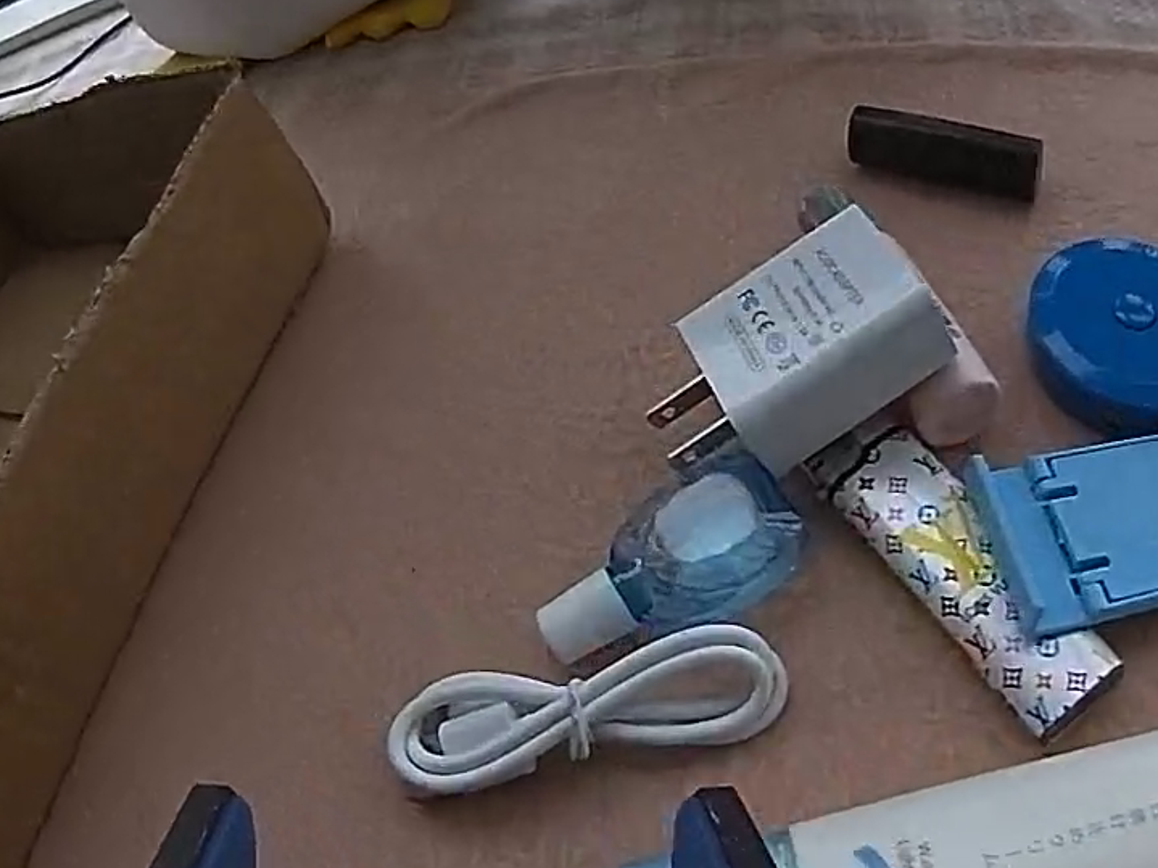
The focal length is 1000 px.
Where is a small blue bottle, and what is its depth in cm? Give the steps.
Location: (709, 548)
Edge pixels: (550, 650), (785, 498)
Apparent span = sqrt((785 - 550)^2 + (650 - 498)^2) = 280 px
Physical span: about 5.5 cm
Distance = focal length * physical span / apparent span = 1000 * 5.5 / 280 = 19.6 cm
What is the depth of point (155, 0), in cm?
36.3
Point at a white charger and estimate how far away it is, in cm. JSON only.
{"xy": [835, 322], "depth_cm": 17.5}
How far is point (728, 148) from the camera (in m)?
0.259
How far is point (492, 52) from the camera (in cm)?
32.9
